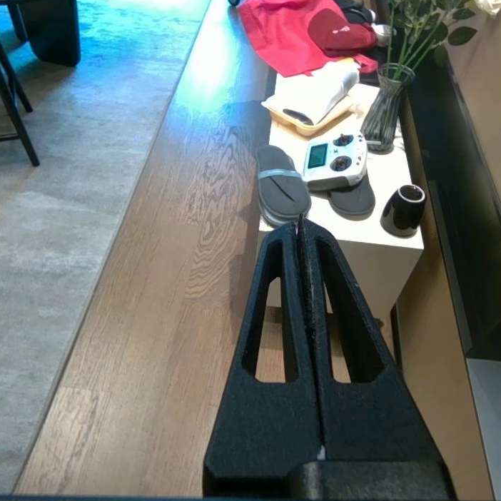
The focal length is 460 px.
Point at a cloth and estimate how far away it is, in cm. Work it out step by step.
Pixel: (342, 38)
Edge pixels: (309, 25), (369, 48)
Size in pixels = sqrt((369 - 309)^2 + (48 - 25)^2) = 64 px
Physical size ≈ 22.9 cm
Depth = focal length * physical size / size in pixels = 460 * 22.9 / 64 = 164.6 cm
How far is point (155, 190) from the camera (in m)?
1.673
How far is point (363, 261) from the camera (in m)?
1.105
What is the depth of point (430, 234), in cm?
115.9
